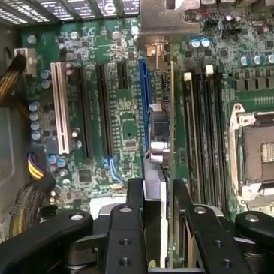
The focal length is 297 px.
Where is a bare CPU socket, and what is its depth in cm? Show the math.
Position in the image: (269, 150)
Endpoints: (265, 111), (272, 195)
Size in the image = √((272 - 265)² + (195 - 111)²) = 84 px
Actual size ≈ 8.1 cm
Depth = focal length · actual size / size in the image = 297 · 8.1 / 84 = 28.6 cm
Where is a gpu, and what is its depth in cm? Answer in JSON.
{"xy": [159, 138], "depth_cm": 14.6}
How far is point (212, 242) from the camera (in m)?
0.083
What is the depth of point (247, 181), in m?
0.287
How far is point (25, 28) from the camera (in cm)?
28.5
